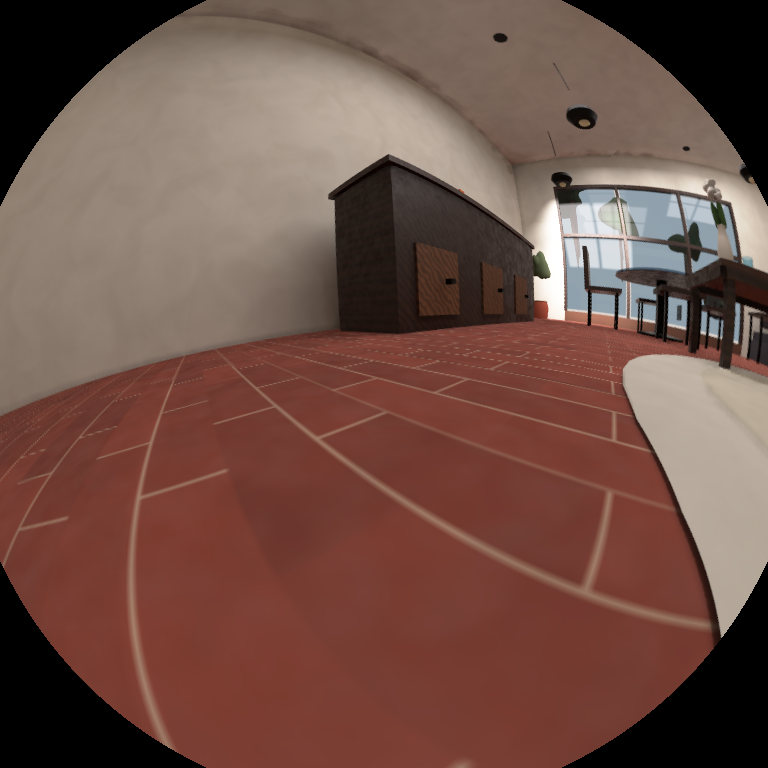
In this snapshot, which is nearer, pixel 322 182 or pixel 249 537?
pixel 249 537

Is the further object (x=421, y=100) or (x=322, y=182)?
(x=421, y=100)

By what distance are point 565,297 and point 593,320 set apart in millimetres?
667

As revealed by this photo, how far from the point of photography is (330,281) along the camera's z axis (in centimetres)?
161.8

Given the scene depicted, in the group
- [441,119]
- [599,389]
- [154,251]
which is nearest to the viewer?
[599,389]

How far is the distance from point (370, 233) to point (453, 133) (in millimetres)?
2951

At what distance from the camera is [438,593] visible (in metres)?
0.085

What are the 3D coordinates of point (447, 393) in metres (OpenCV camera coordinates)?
(0.087, 0.013, 0.342)

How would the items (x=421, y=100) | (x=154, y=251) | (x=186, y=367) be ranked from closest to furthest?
(x=186, y=367) → (x=154, y=251) → (x=421, y=100)

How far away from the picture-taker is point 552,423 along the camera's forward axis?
0.229m

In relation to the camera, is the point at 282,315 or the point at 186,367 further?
the point at 282,315

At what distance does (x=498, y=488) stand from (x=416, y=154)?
2946mm

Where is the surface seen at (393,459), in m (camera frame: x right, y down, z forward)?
(0.008, 0.060, 0.197)

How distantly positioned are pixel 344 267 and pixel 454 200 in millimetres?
802

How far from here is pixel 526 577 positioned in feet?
0.271

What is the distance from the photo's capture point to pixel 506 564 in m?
0.093

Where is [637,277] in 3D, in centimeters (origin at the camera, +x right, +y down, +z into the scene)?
(307.3, -129.1, 178.6)

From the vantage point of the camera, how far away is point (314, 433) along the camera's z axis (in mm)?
245

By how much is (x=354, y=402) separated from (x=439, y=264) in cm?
113.3

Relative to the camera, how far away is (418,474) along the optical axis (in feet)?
0.578

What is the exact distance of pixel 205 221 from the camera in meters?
0.978

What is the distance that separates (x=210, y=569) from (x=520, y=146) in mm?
5638

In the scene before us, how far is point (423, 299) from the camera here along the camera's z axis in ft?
3.823
